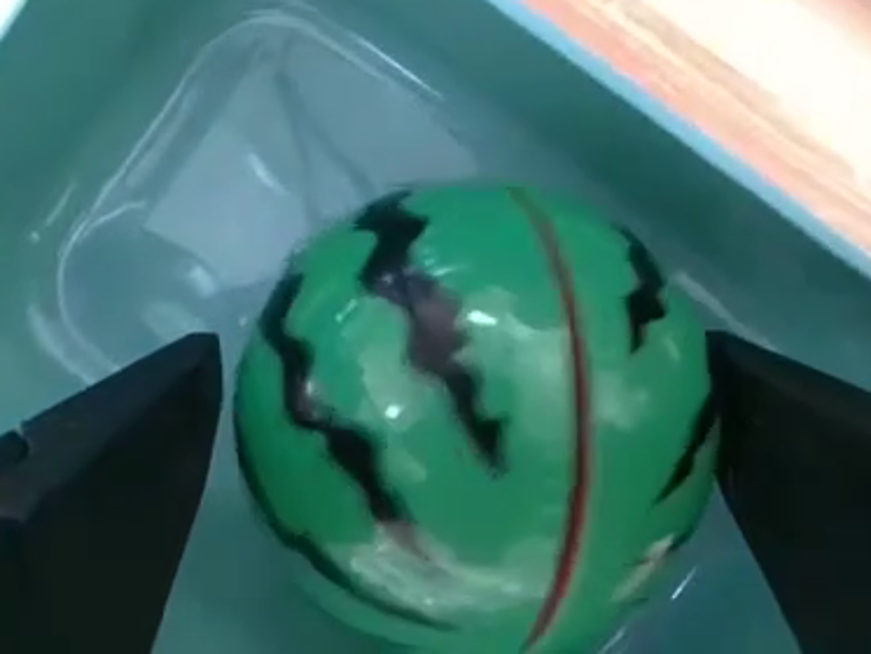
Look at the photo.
To be level with the teal container at (x=260, y=61), the gripper must still advance 0.044 meters.
The sideways correction needed to align the end effector with the teal container at (x=260, y=61) is 0.035 meters left.
Measured in the wrist cam image, the teal container at (x=260, y=61)'s vertical distance from the end effector's aim line is 0.039 meters up.
